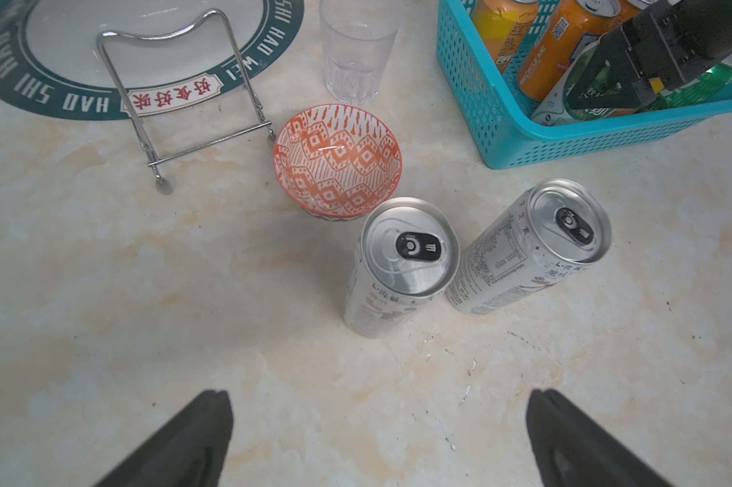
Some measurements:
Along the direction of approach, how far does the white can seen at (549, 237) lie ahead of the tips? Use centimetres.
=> 9.9cm
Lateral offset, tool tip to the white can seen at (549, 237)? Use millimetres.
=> right by 103mm
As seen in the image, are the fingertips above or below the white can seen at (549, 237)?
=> below
